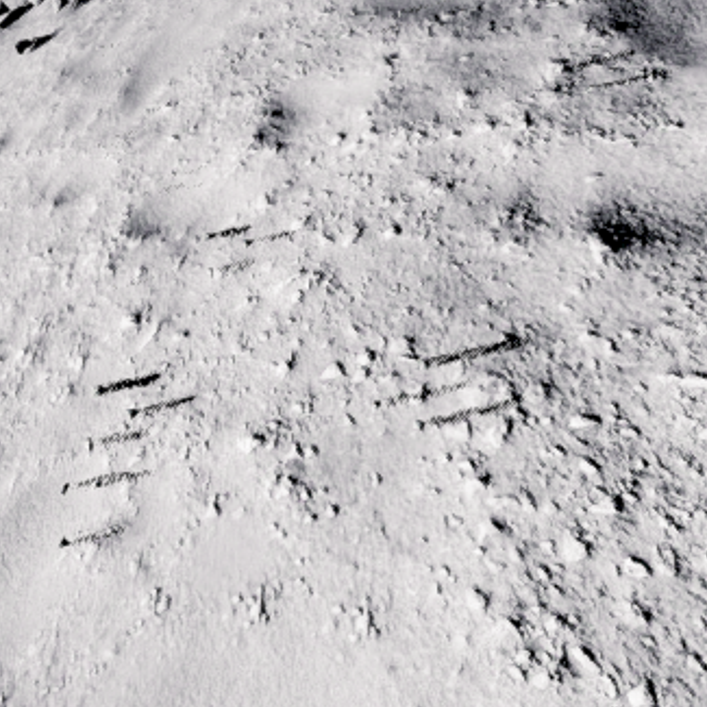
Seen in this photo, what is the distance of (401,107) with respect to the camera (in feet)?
12.2

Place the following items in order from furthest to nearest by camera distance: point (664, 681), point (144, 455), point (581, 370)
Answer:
point (144, 455), point (581, 370), point (664, 681)

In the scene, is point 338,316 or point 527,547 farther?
point 338,316

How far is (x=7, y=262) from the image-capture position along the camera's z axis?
195 inches

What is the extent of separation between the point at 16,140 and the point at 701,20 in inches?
239

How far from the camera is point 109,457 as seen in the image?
3.06 meters

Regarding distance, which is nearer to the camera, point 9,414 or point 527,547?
point 527,547

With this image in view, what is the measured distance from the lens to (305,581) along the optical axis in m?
2.27

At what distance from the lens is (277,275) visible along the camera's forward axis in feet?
10.7

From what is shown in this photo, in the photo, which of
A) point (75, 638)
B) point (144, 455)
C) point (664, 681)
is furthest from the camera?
point (144, 455)

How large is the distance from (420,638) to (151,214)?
3.12m

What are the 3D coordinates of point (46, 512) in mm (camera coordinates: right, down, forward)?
(-1395, 716, 3050)

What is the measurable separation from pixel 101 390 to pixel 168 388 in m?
0.34

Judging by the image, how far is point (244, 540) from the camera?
2.46m

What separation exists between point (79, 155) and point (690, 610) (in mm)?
5294

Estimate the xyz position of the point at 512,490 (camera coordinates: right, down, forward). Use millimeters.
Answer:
(451, 395, 2193)

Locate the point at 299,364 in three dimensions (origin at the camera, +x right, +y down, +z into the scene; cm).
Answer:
(-23, 4, 284)

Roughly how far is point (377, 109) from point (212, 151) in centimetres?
117

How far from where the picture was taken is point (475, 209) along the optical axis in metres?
2.99

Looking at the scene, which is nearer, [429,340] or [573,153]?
[429,340]

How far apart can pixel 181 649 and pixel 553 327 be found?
64.7 inches

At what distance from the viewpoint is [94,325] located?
3.79 metres

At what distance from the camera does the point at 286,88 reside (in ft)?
14.5
